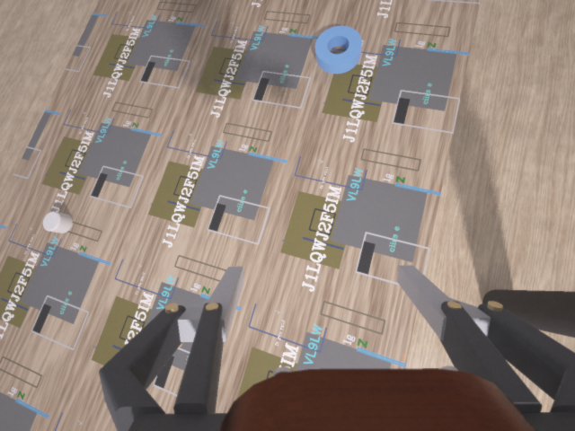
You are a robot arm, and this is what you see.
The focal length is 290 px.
> Work out how far the surface at (382, 216) is from the camera's viewpoint. Use centimeters. Tell me briefly.
It's 38.0 centimeters away.
> Please tell me the depth of the surface at (190, 279) as seen from the camera. Use centimeters. Tell me briefly.
Close to 40.5 centimeters.
> distance the cylinder at (57, 222) and the surface at (190, 279)
Use centimeters. Tell me briefly.
Best guess: 22.6 centimeters.
> What's the straight distance from the surface at (531, 186) over to the surface at (199, 144) (centimeters)? Tell me briefly.
They're about 101.9 centimeters apart.
> The cylinder at (57, 222) further away than the surface at (531, 186)?
no
